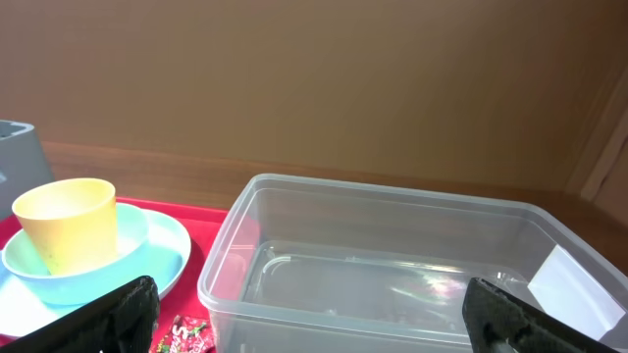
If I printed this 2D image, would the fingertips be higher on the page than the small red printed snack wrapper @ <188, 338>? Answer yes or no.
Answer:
yes
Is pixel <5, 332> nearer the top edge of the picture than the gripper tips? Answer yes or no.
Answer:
no
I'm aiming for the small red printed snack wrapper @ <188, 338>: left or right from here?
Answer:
left
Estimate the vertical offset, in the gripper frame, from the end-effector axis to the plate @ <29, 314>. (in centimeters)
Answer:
down: 15.5
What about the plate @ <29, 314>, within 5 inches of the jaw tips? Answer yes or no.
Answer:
no
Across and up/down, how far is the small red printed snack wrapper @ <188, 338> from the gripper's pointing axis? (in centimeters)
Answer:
left: 10.2 / down: 16.1
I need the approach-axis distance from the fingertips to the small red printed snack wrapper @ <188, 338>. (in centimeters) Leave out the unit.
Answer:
11.0
